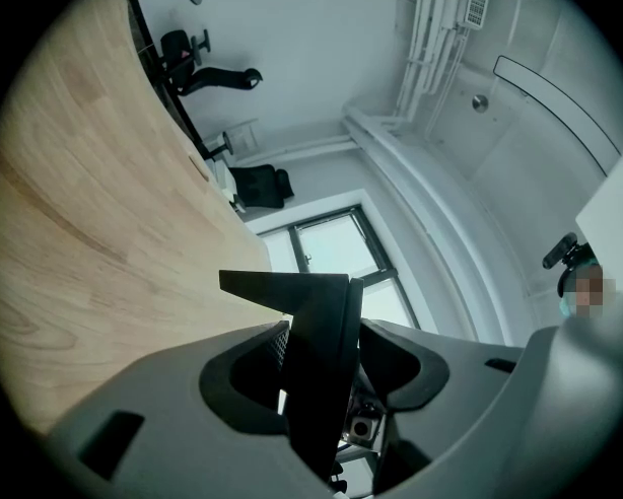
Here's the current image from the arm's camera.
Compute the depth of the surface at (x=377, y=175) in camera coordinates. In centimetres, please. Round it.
174 centimetres.
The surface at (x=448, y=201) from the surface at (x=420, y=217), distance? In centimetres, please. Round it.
31 centimetres.
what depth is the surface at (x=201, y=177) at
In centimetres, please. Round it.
44 centimetres.
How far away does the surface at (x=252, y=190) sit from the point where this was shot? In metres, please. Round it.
1.46 metres.
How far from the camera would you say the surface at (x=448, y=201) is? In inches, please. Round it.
36 inches.
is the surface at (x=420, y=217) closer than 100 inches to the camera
Yes.
